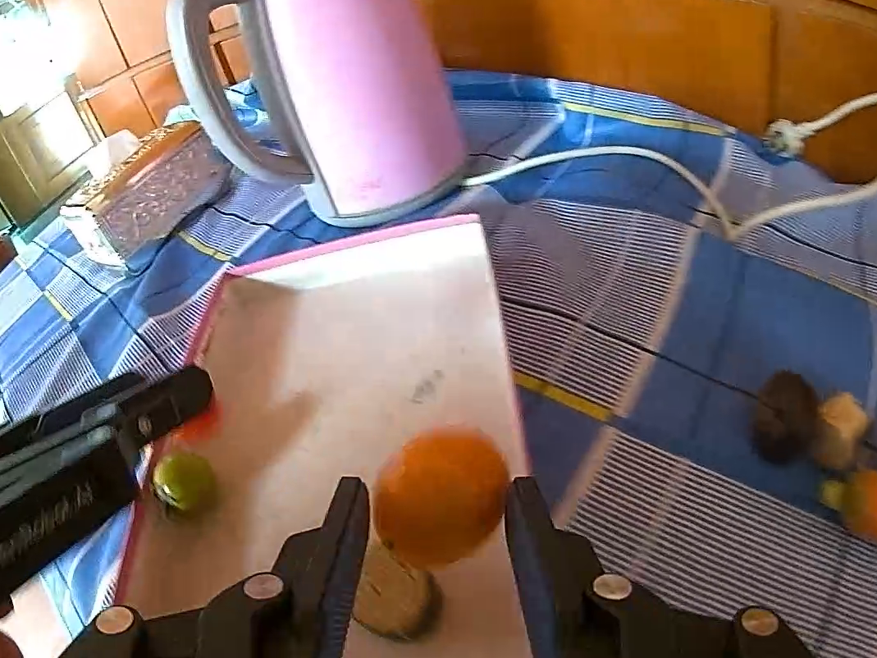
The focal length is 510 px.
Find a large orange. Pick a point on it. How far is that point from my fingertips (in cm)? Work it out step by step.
Where the fingertips would meet: pixel (440, 495), depth ≈ 12.9 cm
Large orange: pixel (439, 495), depth ≈ 11.3 cm
Forward = object depth − fingertip depth = 11.3 − 12.9 = -1.6 cm
Right of the fingertips ≈ 0.0 cm
Down from the fingertips ≈ -0.4 cm
Distance = √(forward² + right² + down²) = √((-1.6)² + 0.0² + (-0.4)²) = 1.6 cm
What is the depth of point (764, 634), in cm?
5.9
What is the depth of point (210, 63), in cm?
25.3
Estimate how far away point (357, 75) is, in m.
0.30
